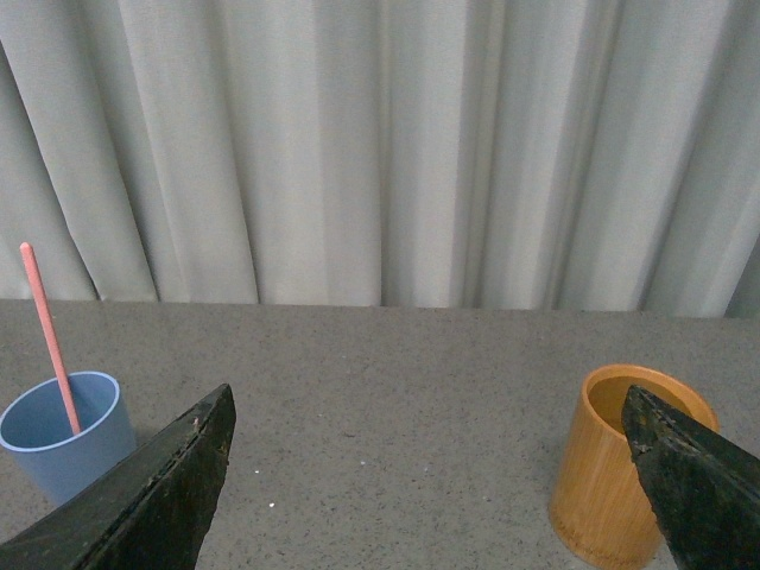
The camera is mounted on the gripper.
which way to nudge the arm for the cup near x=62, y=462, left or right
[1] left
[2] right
1
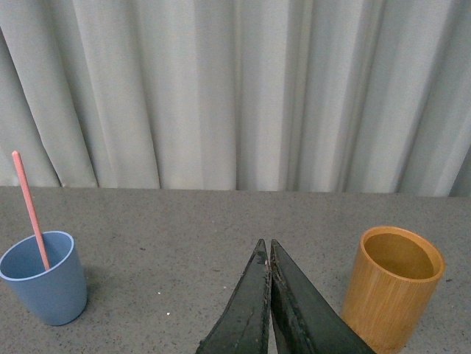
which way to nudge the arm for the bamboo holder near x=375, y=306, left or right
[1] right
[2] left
1
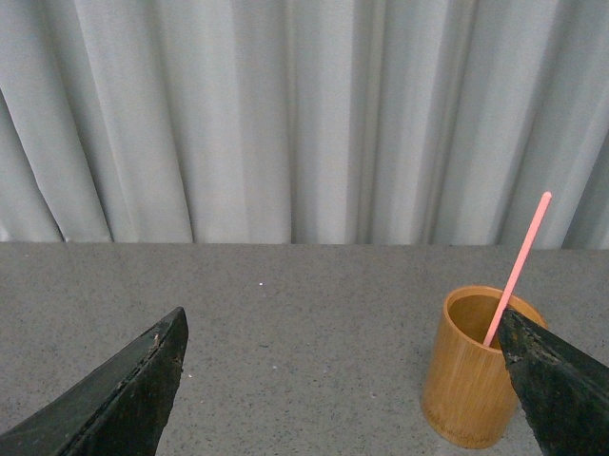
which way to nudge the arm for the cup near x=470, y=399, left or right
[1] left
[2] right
2
